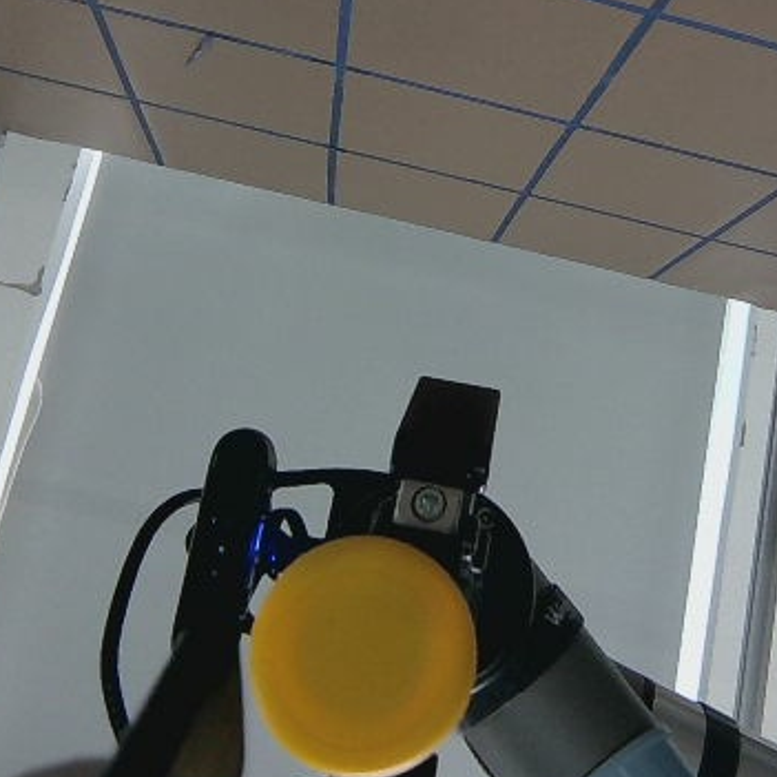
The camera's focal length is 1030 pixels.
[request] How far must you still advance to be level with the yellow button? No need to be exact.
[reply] 2 inches.
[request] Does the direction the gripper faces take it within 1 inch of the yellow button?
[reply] No.
